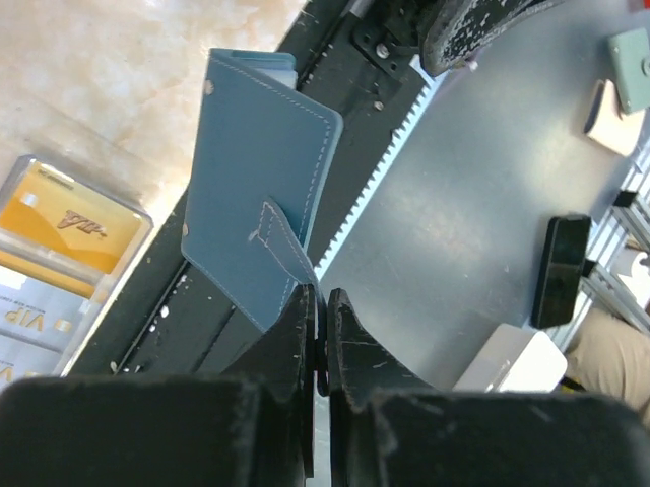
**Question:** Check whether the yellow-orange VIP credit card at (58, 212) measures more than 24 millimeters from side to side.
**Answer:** Yep

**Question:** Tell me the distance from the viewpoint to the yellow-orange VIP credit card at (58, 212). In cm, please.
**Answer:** It's roughly 32.6 centimeters from the lens.

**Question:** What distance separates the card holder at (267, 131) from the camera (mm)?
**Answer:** I'd estimate 167 millimeters.

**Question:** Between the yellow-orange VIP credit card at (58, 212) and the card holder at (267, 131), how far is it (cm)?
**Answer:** approx 23.8 centimeters

